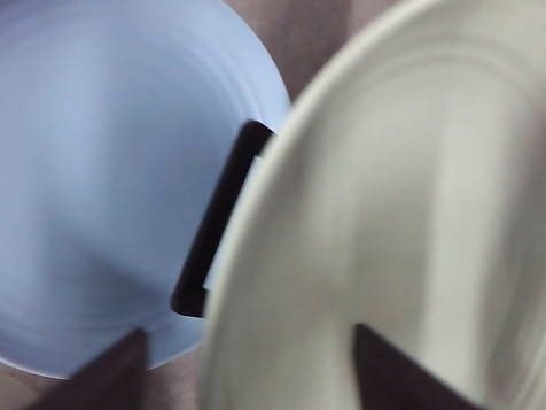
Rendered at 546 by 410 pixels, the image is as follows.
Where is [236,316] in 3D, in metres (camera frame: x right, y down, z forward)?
(-0.008, 0.024, 0.111)

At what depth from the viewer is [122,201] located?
0.886 feet

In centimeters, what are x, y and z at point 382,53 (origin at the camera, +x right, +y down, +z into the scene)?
(2.6, -3.6, 12.5)

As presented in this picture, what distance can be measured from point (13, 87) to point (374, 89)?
6.77 inches

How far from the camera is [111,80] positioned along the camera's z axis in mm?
255

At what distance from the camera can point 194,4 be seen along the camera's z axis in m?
0.253

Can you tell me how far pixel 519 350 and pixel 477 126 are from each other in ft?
0.310

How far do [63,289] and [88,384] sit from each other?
17.7 cm

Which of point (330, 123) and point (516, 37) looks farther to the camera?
point (516, 37)

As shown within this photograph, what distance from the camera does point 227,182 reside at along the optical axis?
260 millimetres

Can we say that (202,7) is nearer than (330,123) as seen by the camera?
No

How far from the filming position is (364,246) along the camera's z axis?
14.6cm

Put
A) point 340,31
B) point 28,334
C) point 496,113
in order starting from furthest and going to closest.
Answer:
point 340,31
point 28,334
point 496,113

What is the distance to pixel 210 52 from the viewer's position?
0.270 meters

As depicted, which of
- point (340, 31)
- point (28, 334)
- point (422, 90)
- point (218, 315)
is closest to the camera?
point (218, 315)

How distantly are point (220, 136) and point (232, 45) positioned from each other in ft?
0.160

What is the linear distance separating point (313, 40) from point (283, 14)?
0.116ft

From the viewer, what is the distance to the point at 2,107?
228 millimetres

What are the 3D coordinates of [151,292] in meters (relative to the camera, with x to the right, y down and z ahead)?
(-0.068, 0.049, 0.286)

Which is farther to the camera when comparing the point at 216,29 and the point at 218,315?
the point at 216,29

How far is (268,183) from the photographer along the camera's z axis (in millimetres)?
106

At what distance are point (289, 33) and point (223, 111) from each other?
0.103 m

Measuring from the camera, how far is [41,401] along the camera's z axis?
0.085 metres
